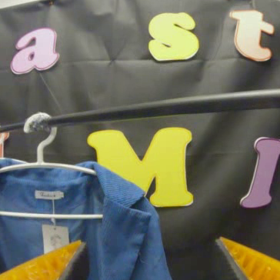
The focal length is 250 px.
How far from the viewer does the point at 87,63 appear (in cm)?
87.1

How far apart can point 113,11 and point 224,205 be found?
0.96m

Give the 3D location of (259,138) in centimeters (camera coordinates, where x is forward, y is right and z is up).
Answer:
(82.0, 43.4, 1.0)

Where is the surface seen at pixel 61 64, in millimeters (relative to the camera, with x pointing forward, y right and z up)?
(872, -300, 327)

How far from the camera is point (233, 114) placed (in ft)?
2.76

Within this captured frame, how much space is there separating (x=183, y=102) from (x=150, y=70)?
2.258ft

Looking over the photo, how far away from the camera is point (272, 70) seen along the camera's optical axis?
88.1 centimetres

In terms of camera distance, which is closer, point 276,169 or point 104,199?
point 104,199

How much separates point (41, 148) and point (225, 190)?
0.65 meters

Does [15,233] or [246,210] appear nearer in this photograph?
[15,233]

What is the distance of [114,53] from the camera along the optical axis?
0.88m

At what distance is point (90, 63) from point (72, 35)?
176mm

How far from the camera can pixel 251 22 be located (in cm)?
90.9

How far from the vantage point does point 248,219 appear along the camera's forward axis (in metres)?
0.81

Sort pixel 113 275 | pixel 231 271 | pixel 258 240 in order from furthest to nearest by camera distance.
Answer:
1. pixel 258 240
2. pixel 113 275
3. pixel 231 271

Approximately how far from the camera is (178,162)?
82.0 centimetres

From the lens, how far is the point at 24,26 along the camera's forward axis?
0.90 m
